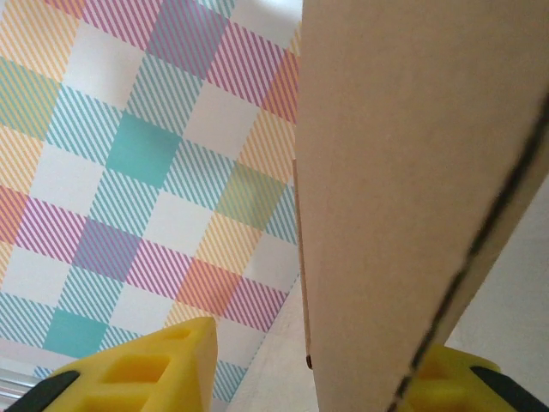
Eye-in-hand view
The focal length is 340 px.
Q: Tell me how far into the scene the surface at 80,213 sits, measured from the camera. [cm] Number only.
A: 52.1
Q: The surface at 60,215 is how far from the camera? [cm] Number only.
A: 51.9
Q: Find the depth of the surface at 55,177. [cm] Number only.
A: 50.2
